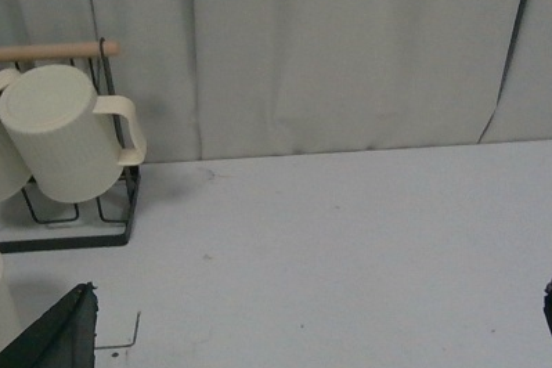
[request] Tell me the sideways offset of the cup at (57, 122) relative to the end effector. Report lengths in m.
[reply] Left: 0.159 m.
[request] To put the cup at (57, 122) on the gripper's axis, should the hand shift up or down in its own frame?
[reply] Down.
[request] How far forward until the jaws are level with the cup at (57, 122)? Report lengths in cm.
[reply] Approximately 30.2 cm.
